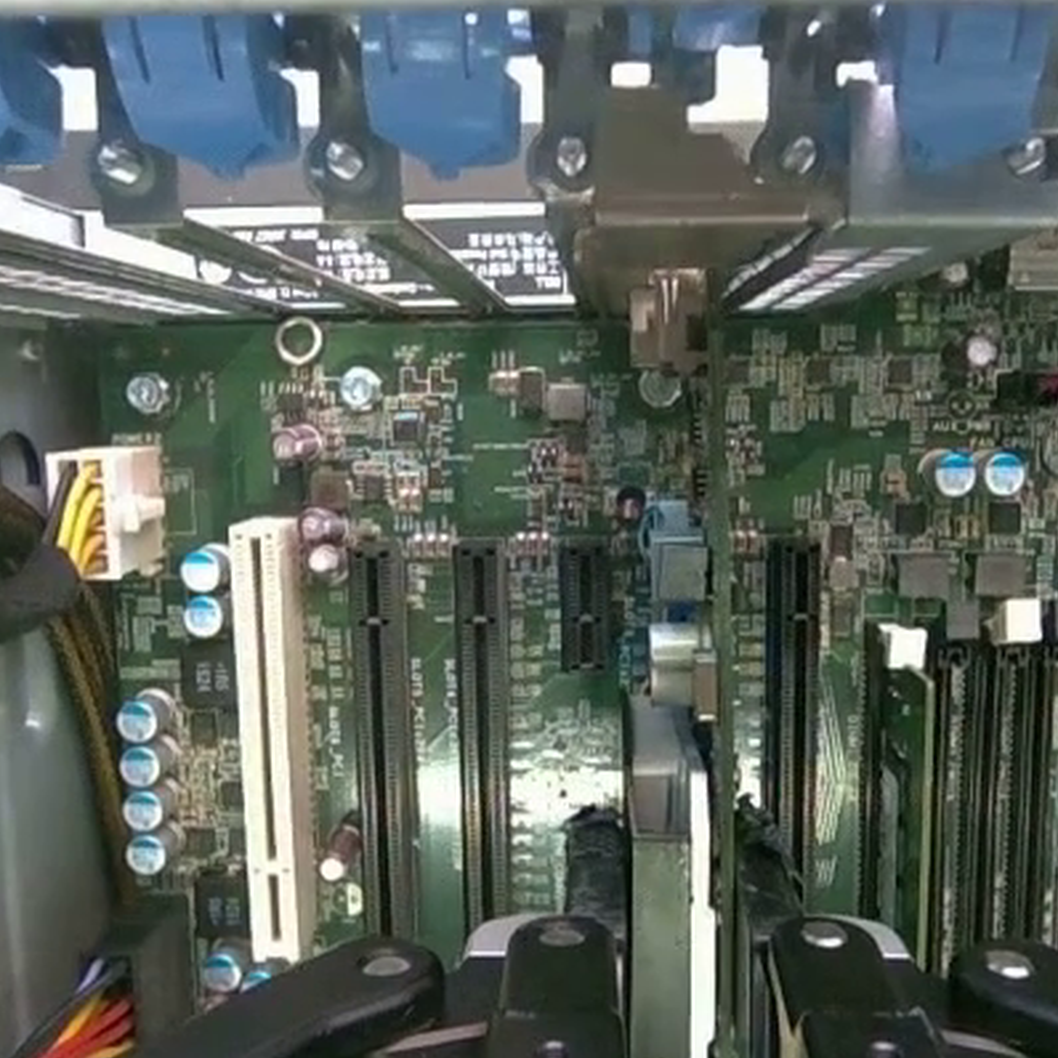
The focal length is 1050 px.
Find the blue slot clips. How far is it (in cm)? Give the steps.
Pixel: (442, 81)
Edges: (365, 94), (519, 89)
Apparent size = sqrt((519 - 365)^2 + (94 - 89)^2) = 154 px
Real size: about 1.2 cm
Depth = focal length * real size / apparent size = 1050 * 1.2 / 154 = 8.2 cm
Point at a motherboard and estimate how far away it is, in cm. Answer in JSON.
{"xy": [1040, 532], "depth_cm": 20.7}
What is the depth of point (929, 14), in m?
0.079
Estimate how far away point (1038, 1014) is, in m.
0.094
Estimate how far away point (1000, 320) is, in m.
0.201
